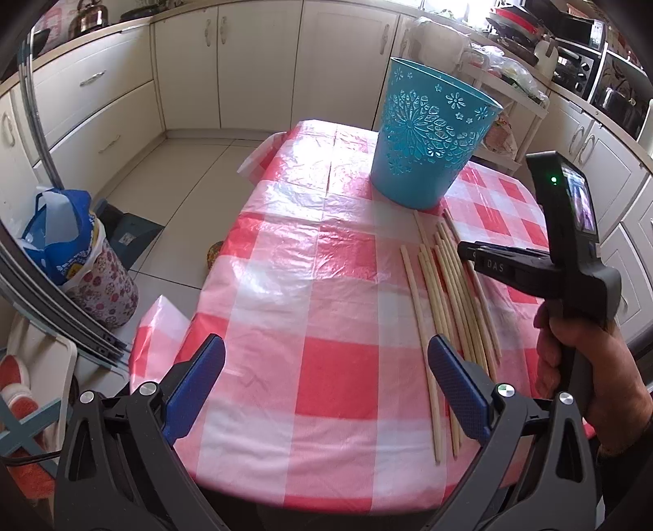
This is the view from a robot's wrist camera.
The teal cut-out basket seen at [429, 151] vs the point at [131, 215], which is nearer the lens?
the teal cut-out basket seen at [429, 151]

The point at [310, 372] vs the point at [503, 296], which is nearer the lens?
the point at [310, 372]

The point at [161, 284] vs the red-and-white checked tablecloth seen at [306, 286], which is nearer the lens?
the red-and-white checked tablecloth seen at [306, 286]

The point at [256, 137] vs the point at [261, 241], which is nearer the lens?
the point at [261, 241]

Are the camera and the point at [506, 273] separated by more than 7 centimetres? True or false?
true

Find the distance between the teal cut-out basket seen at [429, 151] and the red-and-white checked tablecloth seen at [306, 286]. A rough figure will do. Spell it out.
eighteen centimetres

